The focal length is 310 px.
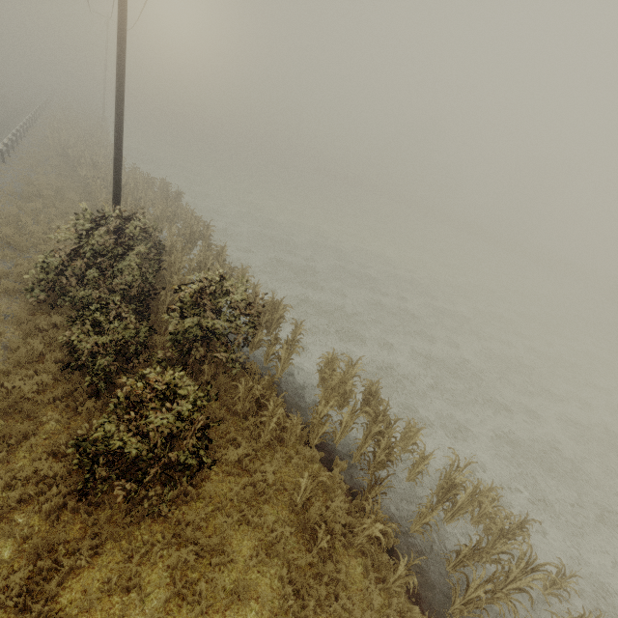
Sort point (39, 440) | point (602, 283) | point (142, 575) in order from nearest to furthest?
point (142, 575) < point (39, 440) < point (602, 283)

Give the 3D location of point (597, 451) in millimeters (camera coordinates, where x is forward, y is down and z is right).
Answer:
(13500, 6223, 12593)

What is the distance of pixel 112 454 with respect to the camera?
245 inches

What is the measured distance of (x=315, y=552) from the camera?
662 centimetres

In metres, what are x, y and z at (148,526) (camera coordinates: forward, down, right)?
(6.50, 4.58, -3.38)

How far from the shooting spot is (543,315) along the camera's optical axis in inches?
1123

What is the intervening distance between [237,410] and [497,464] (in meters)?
9.46

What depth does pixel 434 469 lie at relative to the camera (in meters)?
10.1

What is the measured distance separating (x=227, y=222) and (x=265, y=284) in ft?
32.8

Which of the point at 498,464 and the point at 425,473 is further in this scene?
the point at 498,464

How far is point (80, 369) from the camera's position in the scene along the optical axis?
8.70 meters

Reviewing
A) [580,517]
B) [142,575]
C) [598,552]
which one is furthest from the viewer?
[580,517]

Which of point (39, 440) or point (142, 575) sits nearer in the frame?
point (142, 575)

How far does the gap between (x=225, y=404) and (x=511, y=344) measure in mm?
19660

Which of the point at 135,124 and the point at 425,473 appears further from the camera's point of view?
the point at 135,124

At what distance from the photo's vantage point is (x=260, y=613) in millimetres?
5859

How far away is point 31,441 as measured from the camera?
689 cm

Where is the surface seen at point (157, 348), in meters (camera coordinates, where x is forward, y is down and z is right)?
(10.39, 1.32, -5.08)

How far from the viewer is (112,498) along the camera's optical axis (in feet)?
21.0

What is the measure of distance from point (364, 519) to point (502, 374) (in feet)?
45.4
